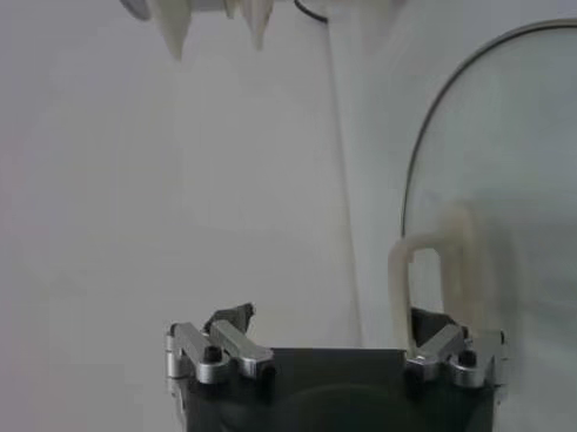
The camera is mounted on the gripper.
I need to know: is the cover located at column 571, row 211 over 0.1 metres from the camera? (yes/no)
yes
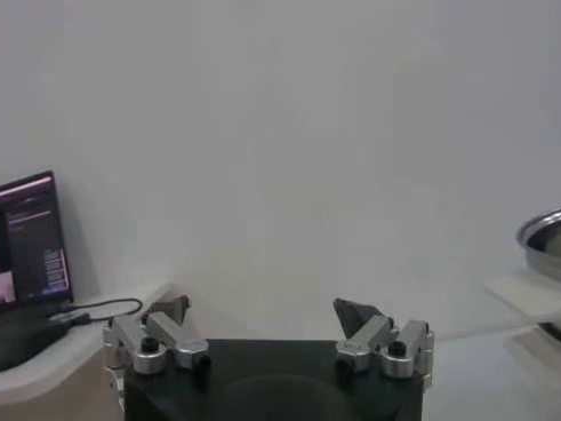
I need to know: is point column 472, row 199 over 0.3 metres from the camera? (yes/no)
yes
